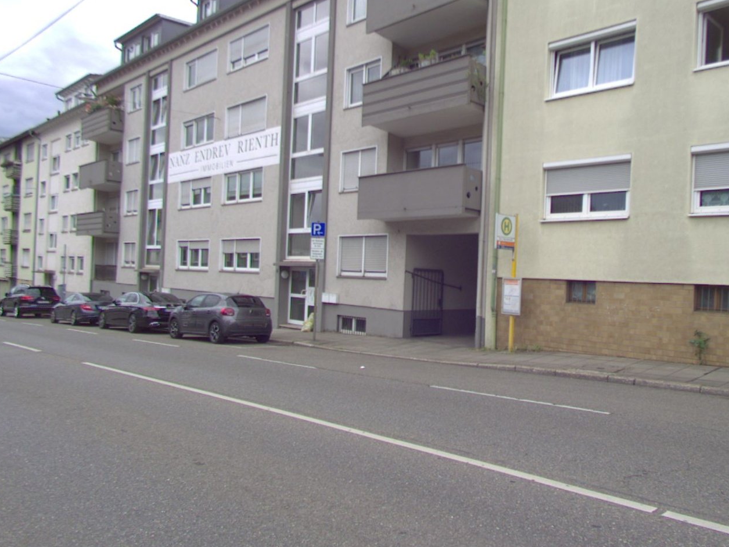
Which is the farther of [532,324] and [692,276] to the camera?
[532,324]

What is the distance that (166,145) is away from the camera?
29605 mm

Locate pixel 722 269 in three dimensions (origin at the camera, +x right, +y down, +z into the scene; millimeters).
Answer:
(6979, -79, 10610)

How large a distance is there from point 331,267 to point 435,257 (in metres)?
3.77

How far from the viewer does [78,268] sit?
38915mm

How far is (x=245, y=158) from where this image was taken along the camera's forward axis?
956 inches

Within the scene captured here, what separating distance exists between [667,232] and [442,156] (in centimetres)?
802

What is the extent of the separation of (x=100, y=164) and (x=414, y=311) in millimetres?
27084

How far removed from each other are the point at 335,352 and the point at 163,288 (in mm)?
16255

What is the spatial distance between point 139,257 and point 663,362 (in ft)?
88.8

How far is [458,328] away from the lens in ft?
62.2

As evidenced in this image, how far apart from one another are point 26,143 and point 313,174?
36216 mm

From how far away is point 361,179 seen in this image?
18.9m

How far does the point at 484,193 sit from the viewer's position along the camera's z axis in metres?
15.0

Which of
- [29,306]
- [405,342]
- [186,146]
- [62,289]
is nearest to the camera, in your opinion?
[405,342]

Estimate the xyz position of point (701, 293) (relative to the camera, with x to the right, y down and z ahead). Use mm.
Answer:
(6844, 397, 11081)

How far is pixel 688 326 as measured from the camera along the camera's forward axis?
11.1 m

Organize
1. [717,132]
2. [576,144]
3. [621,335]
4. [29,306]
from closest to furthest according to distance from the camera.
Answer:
[717,132]
[621,335]
[576,144]
[29,306]

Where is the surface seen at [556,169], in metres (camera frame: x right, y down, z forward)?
(4.64, -2.44, 13.57)

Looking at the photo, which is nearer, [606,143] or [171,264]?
[606,143]

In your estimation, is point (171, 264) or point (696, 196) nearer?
point (696, 196)

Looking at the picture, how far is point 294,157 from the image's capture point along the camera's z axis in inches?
860

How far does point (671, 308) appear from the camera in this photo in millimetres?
11339
